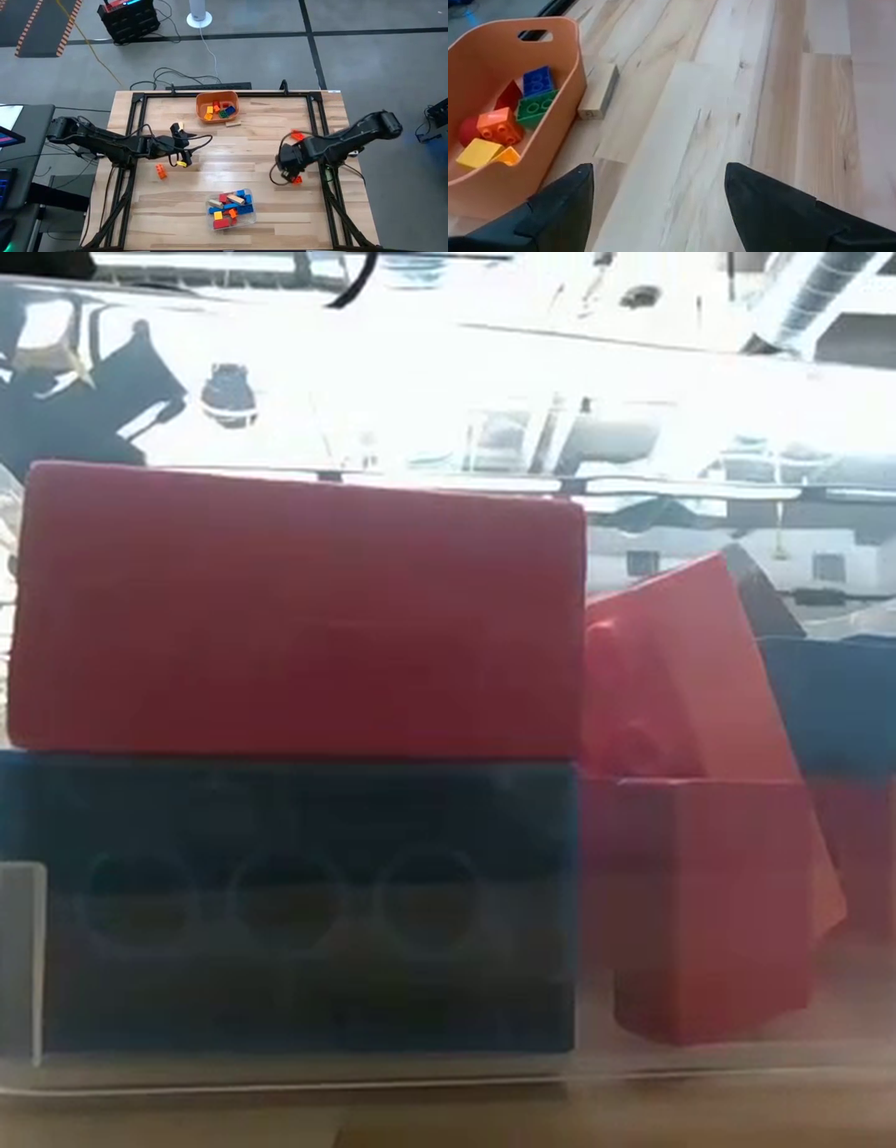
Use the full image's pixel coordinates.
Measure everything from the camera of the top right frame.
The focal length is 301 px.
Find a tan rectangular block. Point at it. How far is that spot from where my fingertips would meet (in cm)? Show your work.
Where the fingertips would meet: at (658, 178), depth ≈ 11.0 cm
Tan rectangular block: at (598, 92), depth ≈ 32.0 cm
Ahead = object depth - fingertip depth = 32.0 - 11.0 = 21.0 cm
Right of the fingertips ≈ -4.5 cm
Down from the fingertips ≈ -5.4 cm
Distance = √(ahead² + right² + down²) = √(21.0² + (-4.5)² + (-5.4)²) = 22.1 cm
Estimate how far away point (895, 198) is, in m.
0.202
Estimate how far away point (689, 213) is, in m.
0.226
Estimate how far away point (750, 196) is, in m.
0.088
